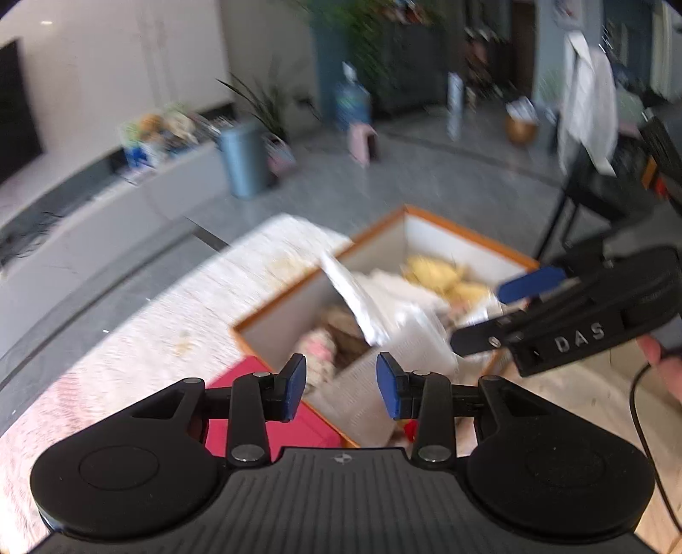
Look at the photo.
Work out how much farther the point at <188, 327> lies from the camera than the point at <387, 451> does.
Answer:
388 mm.
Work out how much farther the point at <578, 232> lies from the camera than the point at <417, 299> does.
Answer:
922 mm.
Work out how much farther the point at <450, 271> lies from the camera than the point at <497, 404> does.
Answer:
316 mm.
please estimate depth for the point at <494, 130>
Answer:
2399 mm.
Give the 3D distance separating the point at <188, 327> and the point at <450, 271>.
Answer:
390 mm.
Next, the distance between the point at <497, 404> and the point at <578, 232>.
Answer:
1671 mm.
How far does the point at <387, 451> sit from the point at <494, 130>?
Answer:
3067 mm.
